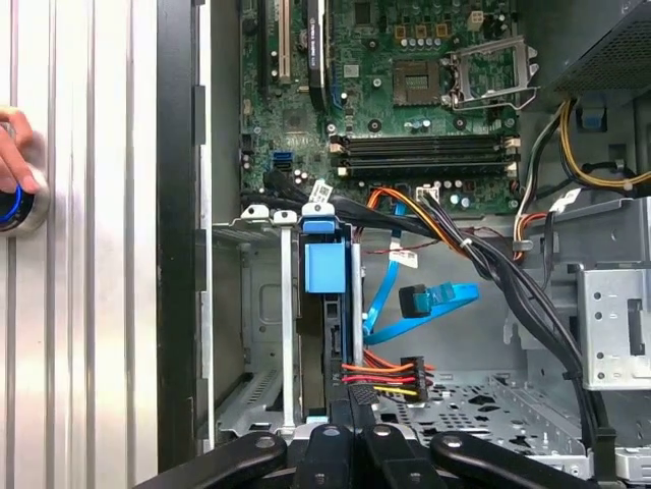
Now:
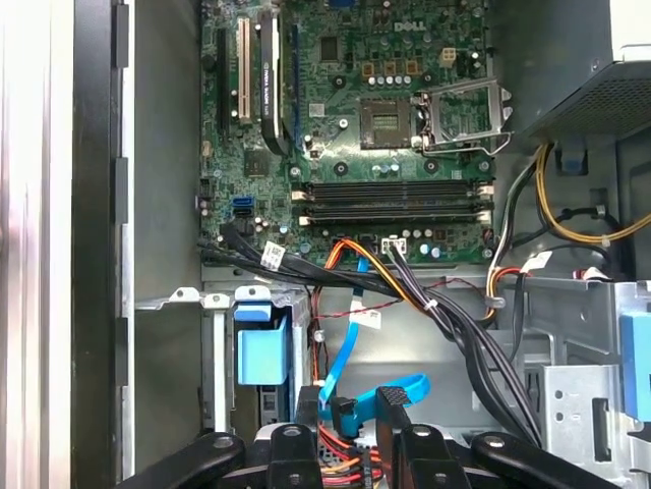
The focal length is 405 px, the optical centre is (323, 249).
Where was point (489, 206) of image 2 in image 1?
[516, 157]
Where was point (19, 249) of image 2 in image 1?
[65, 205]
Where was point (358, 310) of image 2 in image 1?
[397, 249]
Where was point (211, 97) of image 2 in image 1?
[250, 59]
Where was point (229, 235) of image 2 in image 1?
[276, 179]
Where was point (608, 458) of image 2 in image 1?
[642, 352]
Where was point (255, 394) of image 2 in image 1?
[319, 303]
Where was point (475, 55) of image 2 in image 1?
[502, 18]
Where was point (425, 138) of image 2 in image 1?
[454, 96]
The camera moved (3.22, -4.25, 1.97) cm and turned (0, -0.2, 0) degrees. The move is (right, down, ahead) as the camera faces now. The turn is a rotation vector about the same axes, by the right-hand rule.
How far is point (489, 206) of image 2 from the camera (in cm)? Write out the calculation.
In image 1: (516, 157)
Lens distortion: small
Corrected for the turn = (516, 157) rotated by (0, 0.2, 0) degrees = (518, 157)
Disparity in y = 157 − 206 = -49 px
Pixels from centre = 157 − 249 = -92 px
Depth = (focal length × move down − pixels from centre × move ahead) / disparity = (405 × (-4.25) − (-92) × 1.97) / (-49) = (-1721.25 − (-181.24)) / (-49) = -1540.01 / (-49) = 31.4 cm
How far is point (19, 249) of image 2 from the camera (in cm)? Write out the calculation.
In image 1: (65, 205)
Lens distortion: small
Corrected for the turn = (65, 205) rotated by (0, 0.2, 0) degrees = (67, 205)
Disparity in x = 67 − 19 = 48 px
Pixels from centre = 67 − 323 = -256 px
Depth = (focal length × move right − pixels from centre × move ahead) / disparity = (405 × 3.22 − (-256) × 1.97) / 48 = (1304.1 − (-504.32)) / 48 = 1808.42 / 48 = 37.7 cm
